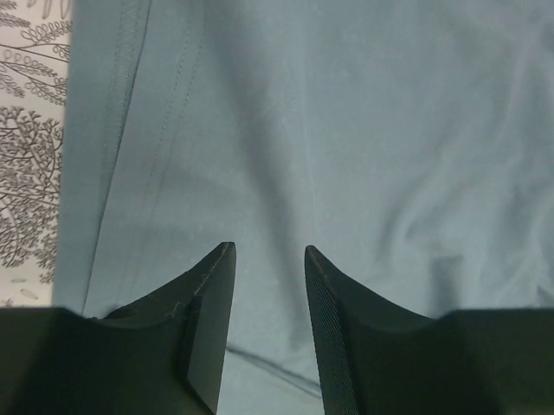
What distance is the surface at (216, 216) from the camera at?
roughly 192 mm
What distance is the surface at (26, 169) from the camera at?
roughly 150 mm
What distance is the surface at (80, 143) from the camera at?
roughly 152 mm
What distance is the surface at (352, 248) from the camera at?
roughly 239 mm
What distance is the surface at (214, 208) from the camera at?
roughly 189 mm
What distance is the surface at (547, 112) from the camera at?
roughly 244 mm
